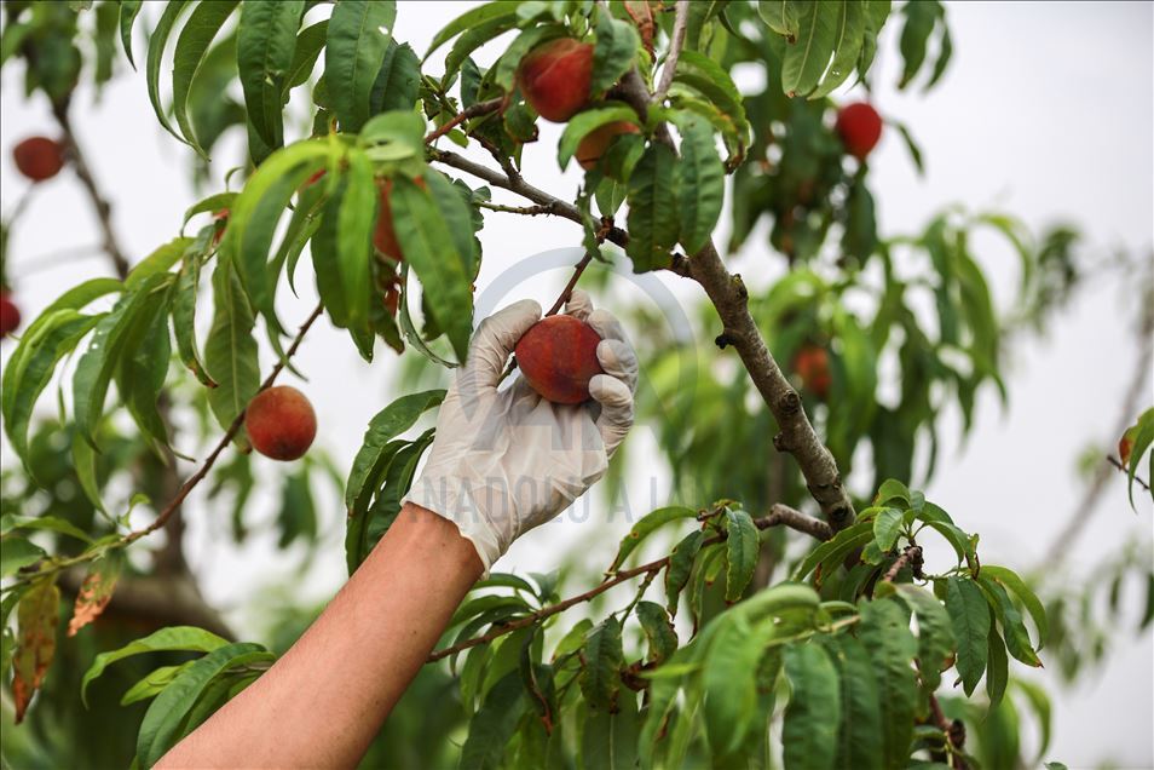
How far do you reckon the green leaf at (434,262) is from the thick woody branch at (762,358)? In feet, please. Approximately 1.0 feet.
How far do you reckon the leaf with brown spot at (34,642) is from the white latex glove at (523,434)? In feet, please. Approximately 1.4 feet.
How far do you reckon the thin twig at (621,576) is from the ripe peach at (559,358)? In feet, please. Approximately 0.5 feet.
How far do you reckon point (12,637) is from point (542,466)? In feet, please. Approximately 1.6 feet.
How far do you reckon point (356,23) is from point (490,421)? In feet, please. Approximately 1.0 feet.
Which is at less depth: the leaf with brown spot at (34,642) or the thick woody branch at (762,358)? The thick woody branch.
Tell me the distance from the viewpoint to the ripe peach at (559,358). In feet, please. Approximately 4.0 feet.
